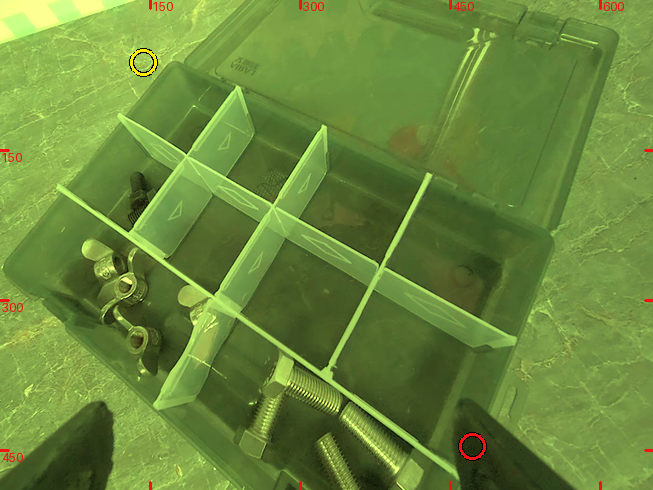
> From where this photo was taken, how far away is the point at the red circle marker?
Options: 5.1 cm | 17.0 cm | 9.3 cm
9.3 cm
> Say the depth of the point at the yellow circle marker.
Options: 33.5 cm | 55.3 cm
33.5 cm
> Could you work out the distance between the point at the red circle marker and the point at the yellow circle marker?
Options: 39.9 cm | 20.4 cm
39.9 cm
